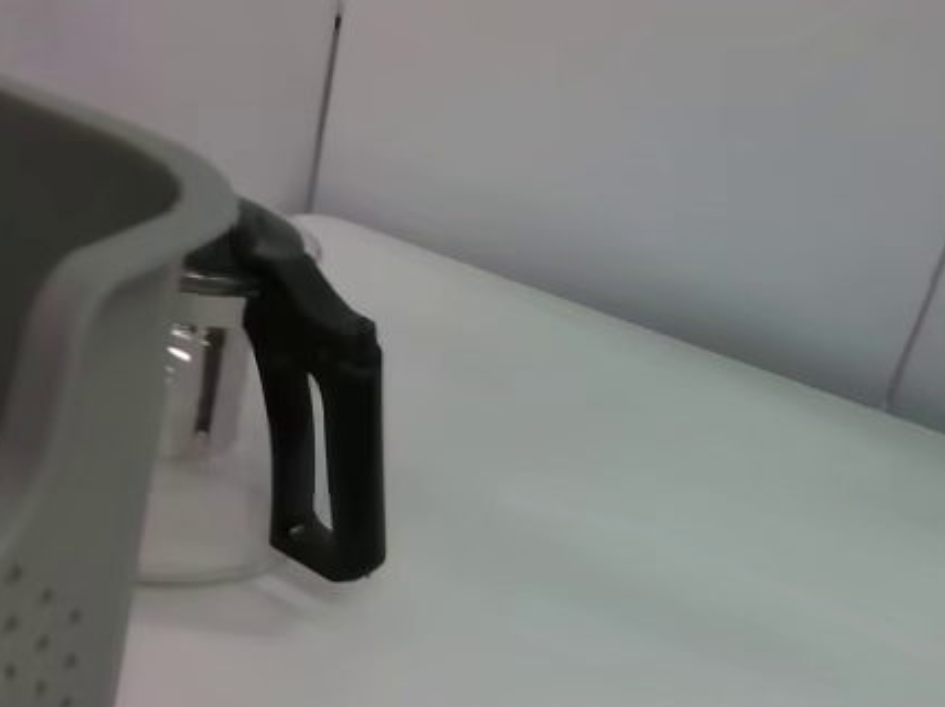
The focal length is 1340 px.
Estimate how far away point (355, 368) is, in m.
0.43
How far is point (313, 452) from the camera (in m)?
0.47
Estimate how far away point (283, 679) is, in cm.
44.4
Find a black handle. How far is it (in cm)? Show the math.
Position in the image: (307, 335)
Edge pixels: (298, 240), (344, 581)
Size in the image = sqrt((344 - 298)^2 + (581 - 240)^2) = 344 px
Actual size ≈ 11.6 cm
Depth = focal length * actual size / size in the image = 1340 * 11.6 / 344 = 45.2 cm
